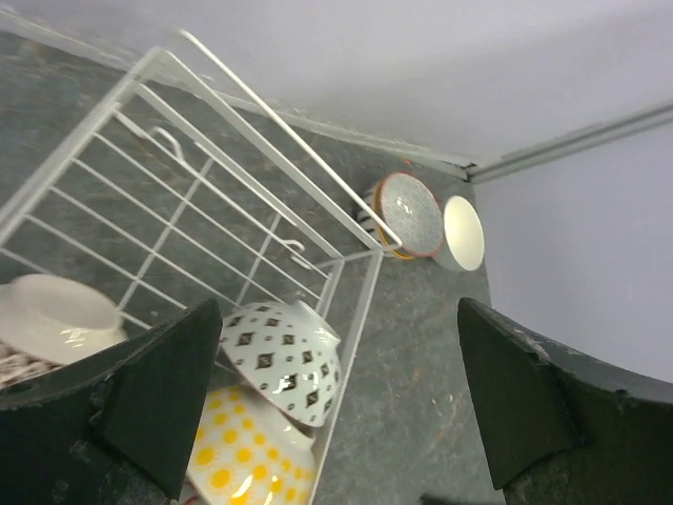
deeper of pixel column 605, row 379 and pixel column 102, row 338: pixel column 102, row 338
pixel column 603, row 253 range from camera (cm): 70
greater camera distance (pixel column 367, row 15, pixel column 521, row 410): pixel column 367, row 15
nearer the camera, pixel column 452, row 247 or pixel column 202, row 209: pixel column 202, row 209
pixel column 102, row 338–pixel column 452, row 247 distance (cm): 54
